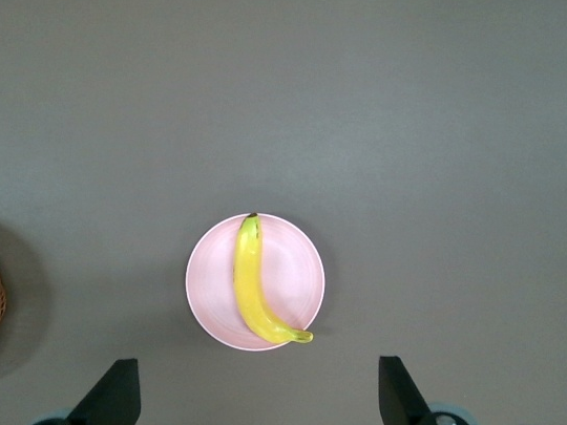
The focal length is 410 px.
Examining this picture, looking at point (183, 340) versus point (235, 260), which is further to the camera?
point (183, 340)

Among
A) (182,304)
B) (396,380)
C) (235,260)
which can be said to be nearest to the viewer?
(396,380)

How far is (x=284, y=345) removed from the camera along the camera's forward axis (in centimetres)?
60.5

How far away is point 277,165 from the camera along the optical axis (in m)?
0.598

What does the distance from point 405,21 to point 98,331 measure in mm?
646

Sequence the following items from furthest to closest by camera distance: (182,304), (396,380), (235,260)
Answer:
(182,304) > (235,260) > (396,380)

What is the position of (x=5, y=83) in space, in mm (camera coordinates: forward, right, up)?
(593, -406, 189)

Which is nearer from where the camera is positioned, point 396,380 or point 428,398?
point 396,380

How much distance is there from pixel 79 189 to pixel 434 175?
52.4 cm

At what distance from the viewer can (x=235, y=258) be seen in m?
0.566

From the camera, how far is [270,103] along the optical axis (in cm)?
59.5

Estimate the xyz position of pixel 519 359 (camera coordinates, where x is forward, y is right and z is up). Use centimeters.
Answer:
(60.6, 35.8, -22.3)

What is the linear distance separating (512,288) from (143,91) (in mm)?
622

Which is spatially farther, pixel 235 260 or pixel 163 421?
pixel 163 421

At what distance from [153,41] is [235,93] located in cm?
14.1

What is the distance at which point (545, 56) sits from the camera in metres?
0.595

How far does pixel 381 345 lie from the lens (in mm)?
605

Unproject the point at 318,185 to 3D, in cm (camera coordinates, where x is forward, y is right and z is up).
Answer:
(59.9, 5.2, 4.0)

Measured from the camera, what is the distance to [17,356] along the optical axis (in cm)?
60.3

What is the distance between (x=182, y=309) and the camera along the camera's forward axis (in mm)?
603

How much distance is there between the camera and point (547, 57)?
59.5cm

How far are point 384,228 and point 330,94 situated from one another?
0.695ft

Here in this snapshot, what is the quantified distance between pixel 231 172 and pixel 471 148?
14.06 inches
